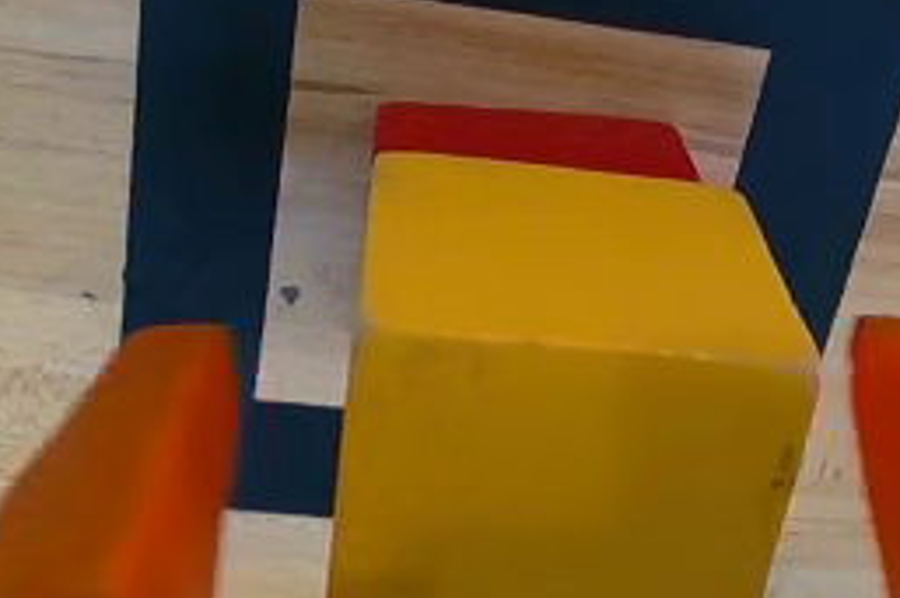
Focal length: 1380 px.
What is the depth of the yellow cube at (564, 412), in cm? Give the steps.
Physical size ≈ 3.8 cm
Endpoints: (349, 387), (808, 442)
Size in the image = √((808 − 349)² + (442 − 387)²) = 462 px
Distance from the camera = focal length × physical size / size in the image = 1380 × 3.8 / 462 = 11.4 cm
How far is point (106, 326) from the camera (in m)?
0.195
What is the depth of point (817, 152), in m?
0.189
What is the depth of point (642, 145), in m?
0.181
